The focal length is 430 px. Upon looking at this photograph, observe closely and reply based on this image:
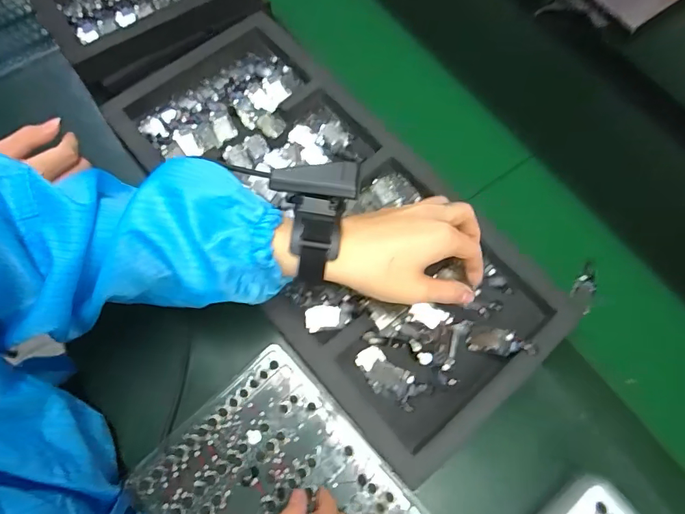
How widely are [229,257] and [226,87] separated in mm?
279

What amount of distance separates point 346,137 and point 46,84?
366mm

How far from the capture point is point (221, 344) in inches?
17.27

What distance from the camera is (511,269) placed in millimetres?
415

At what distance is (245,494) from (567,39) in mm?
682

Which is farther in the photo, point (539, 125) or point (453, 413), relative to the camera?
point (539, 125)

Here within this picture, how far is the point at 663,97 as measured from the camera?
57.8cm

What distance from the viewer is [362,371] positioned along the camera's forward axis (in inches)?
15.27

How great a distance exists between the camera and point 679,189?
59.2 centimetres

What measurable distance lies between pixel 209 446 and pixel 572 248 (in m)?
0.405

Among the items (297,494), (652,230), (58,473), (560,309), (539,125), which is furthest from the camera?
(539,125)

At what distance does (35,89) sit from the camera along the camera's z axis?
50.8 centimetres

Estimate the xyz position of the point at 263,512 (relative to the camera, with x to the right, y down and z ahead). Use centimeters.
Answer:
(-6.6, 21.3, 35.8)

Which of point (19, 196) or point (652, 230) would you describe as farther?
point (652, 230)

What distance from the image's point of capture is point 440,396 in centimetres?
38.1

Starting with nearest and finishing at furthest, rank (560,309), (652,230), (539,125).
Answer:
1. (560,309)
2. (652,230)
3. (539,125)

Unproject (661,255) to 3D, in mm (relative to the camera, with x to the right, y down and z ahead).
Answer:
(440, -2, 595)

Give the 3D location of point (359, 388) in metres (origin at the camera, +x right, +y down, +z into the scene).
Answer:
(0.015, 0.118, 0.386)

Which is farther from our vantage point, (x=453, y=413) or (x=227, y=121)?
(x=227, y=121)

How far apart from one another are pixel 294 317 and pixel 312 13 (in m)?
0.541

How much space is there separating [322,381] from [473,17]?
59.4 cm

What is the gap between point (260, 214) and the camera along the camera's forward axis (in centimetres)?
31.4

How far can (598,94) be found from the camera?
61.8 centimetres
